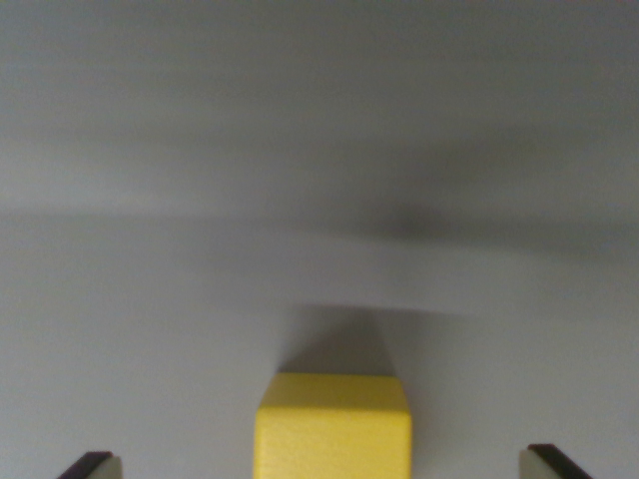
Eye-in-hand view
the spot at pixel x=475, y=141 distance from viewpoint (inches):
8.2
distance camera to the spot at pixel x=418, y=373 (inches):
8.3
the spot at pixel x=255, y=365 distance from the spot at pixel x=485, y=142 (inches):
4.3
measured depth of the spot at pixel x=485, y=142 (inches):
8.2
Distance (the spot at pixel x=24, y=91, the spot at pixel x=475, y=141) (inches):
6.1
the spot at pixel x=255, y=365 depth (inches):
8.4
